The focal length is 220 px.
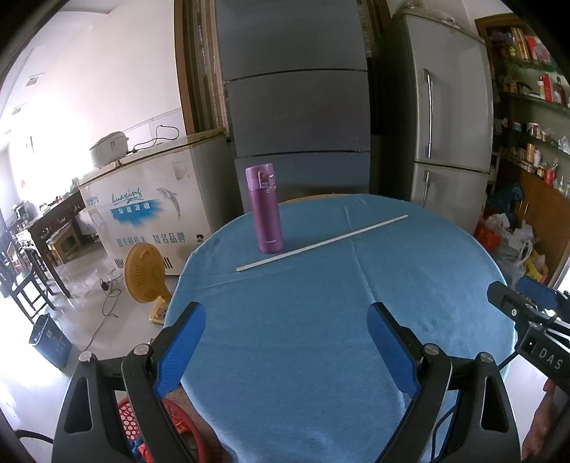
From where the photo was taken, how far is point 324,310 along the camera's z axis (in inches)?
15.28

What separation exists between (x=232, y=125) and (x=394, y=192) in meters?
0.973

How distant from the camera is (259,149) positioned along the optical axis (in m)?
0.824

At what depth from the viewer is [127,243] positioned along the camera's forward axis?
4.012ft

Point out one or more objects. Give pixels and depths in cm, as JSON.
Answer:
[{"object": "white stick", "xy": [322, 243], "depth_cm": 56.1}, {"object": "desk", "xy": [321, 338], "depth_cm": 33.7}]

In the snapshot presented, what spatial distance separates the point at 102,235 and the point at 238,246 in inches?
54.19

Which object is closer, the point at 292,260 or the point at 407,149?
the point at 292,260

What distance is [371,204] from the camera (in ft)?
2.446

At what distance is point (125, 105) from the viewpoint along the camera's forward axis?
1230mm

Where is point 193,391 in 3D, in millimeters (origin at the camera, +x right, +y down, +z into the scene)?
(-143, 232, 265)

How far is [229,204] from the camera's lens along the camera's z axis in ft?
4.498

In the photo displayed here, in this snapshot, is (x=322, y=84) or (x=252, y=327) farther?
(x=322, y=84)

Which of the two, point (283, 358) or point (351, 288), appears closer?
point (283, 358)

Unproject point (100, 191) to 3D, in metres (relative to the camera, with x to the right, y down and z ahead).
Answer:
(-1.195, -0.343, 1.009)

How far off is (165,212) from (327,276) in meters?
1.007

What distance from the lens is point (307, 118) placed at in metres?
0.735

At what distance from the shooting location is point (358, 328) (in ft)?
1.127

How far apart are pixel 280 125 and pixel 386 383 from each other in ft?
2.817
